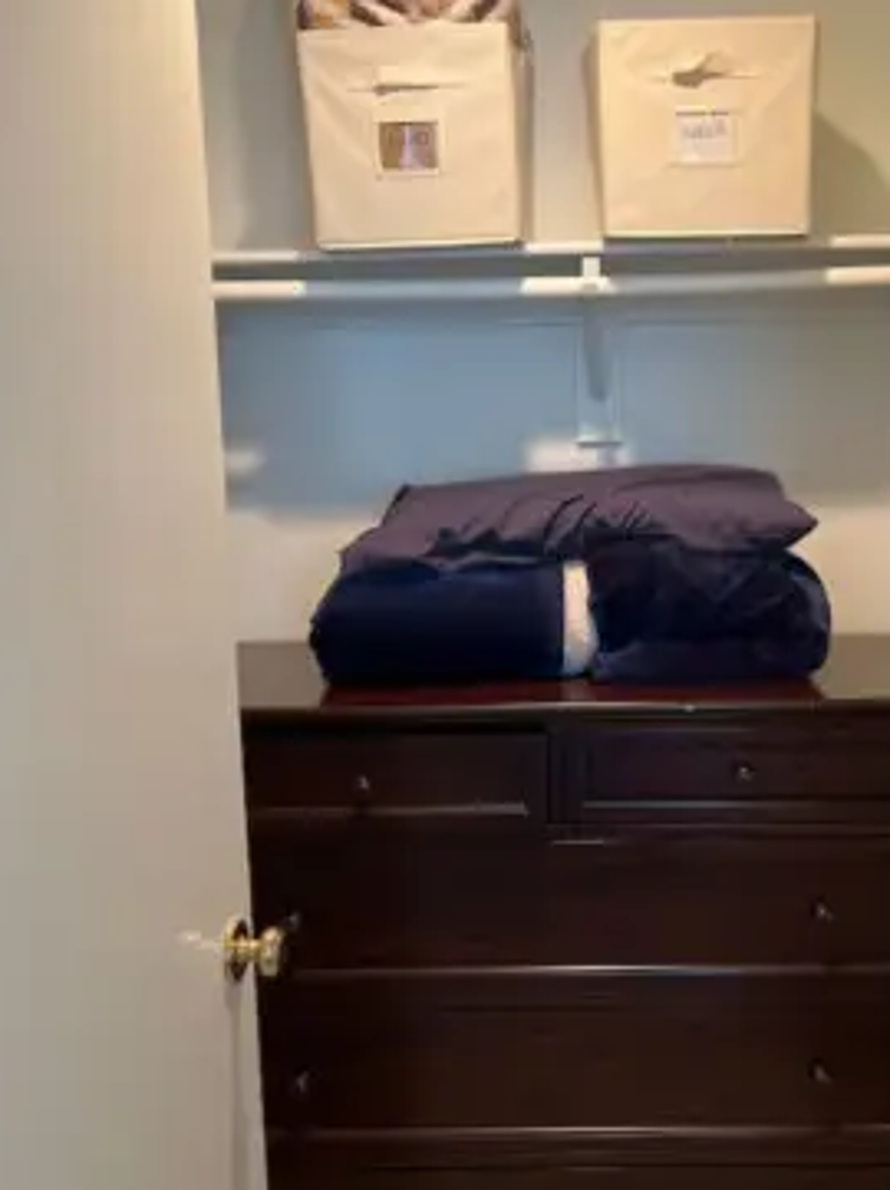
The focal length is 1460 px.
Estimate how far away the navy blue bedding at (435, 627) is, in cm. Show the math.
Edges: (309, 625), (563, 625)
Real size ~ 35.5 cm
Size in the image = 563 - 309 = 254 px
Distance from the camera = focal length * real size / size in the image = 1460 * 35.5 / 254 = 204.1 cm
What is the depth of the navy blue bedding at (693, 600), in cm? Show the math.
Edges: (591, 595), (822, 583)
Real size ~ 32.0 cm
Size in the image = sqrt((822 - 591)**2 + (595 - 583)**2) = 231 px
Distance from the camera = focal length * real size / size in the image = 1460 * 32.0 / 231 = 202.3 cm
